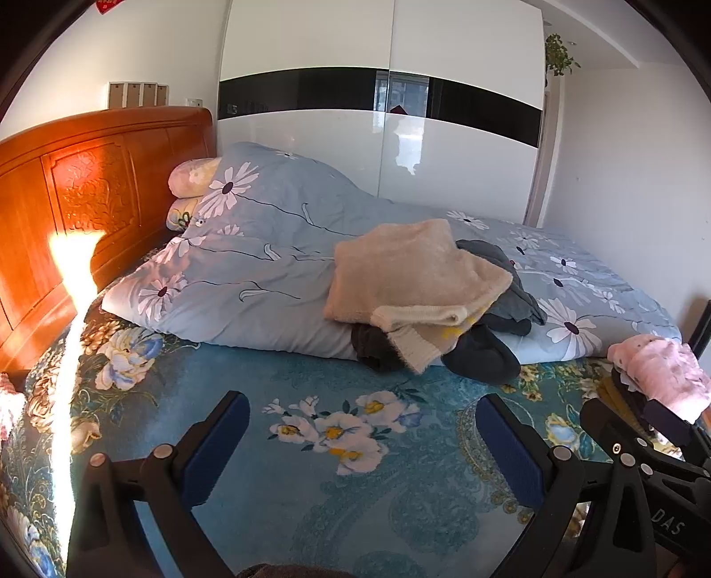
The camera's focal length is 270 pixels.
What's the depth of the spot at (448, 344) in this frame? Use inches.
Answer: ~16.8 in
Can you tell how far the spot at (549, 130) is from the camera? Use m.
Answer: ~2.123 m
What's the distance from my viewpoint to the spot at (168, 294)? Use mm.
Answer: ~494 mm
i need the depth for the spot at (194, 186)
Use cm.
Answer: ~84.1 cm
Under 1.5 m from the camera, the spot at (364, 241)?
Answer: Yes
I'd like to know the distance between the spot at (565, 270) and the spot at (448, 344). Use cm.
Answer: ~81.3 cm
